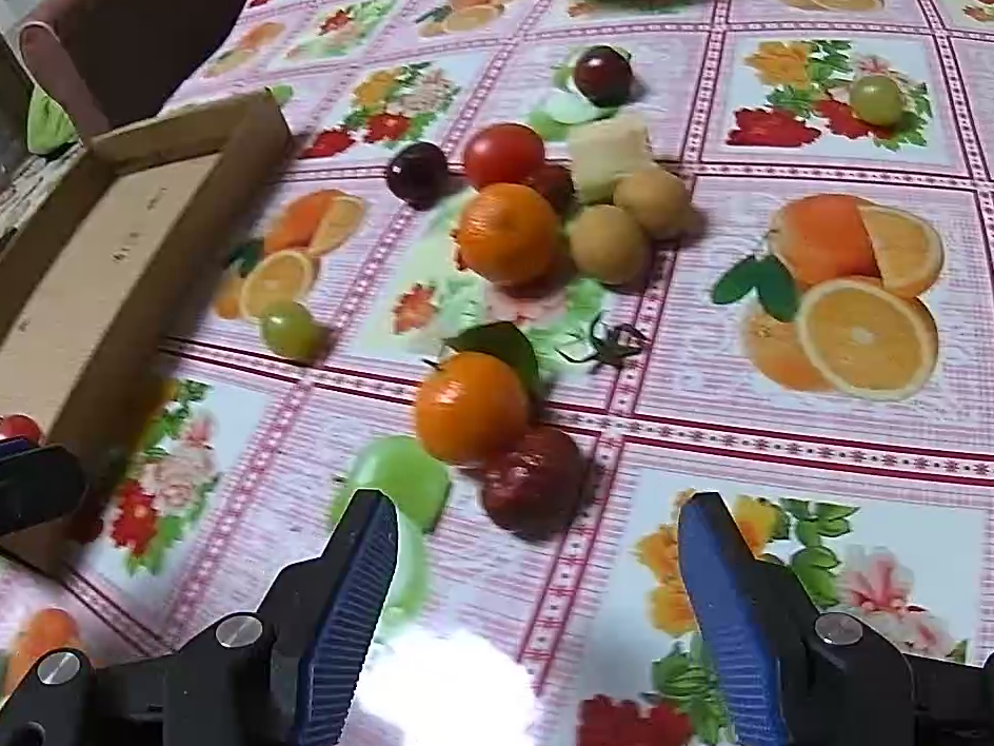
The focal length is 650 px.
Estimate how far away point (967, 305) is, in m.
0.176
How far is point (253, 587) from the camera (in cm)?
18.6
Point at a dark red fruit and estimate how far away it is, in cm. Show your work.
Location: (534, 479)
Edge pixels: (498, 526), (578, 446)
Size in the image = sqrt((578 - 498)**2 + (526 - 446)**2) = 113 px
Actual size ~ 3.1 cm
Depth = focal length * actual size / size in the image = 650 * 3.1 / 113 = 17.8 cm
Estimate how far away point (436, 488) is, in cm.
19.3
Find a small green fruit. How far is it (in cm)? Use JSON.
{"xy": [876, 100], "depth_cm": 23.0}
